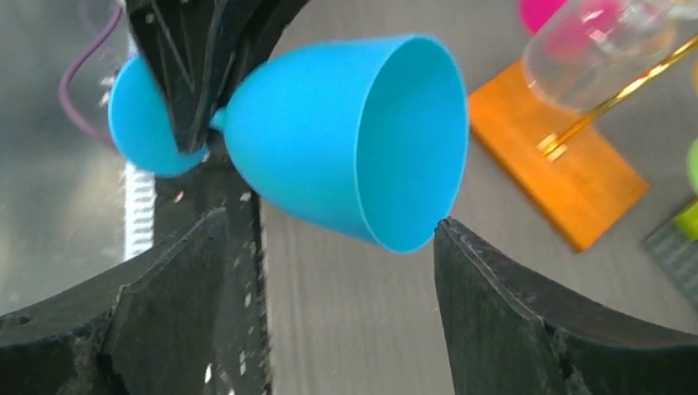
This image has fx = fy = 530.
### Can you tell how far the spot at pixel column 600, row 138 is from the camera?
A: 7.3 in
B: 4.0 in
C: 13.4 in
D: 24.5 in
D

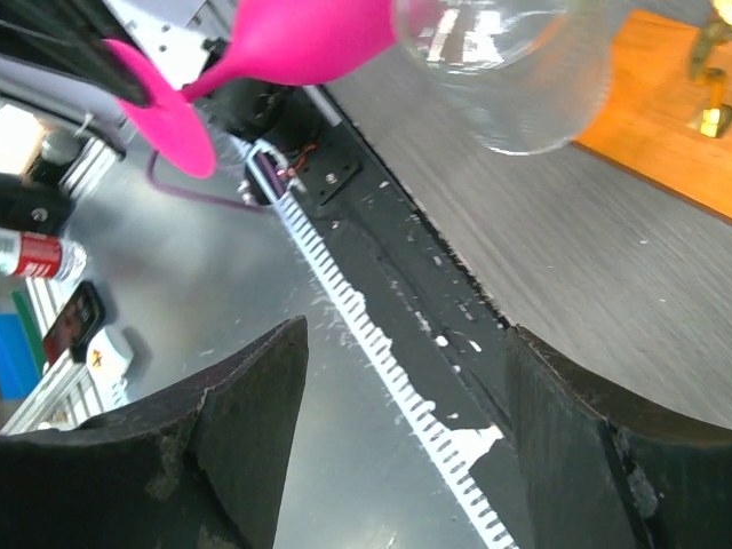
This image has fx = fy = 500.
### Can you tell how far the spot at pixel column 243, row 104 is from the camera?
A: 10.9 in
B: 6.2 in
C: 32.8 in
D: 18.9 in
D

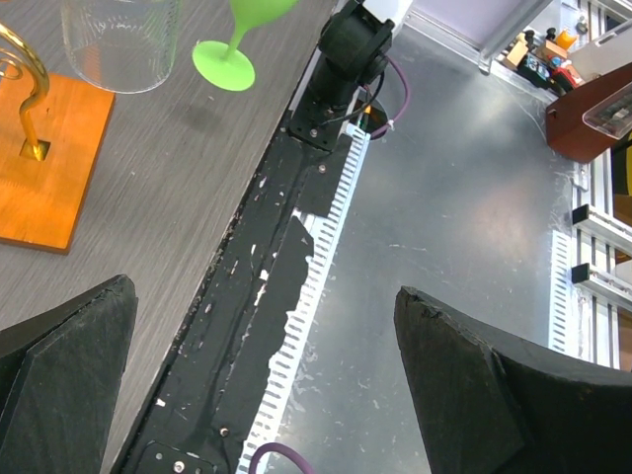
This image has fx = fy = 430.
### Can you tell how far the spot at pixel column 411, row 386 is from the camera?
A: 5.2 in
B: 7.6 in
A

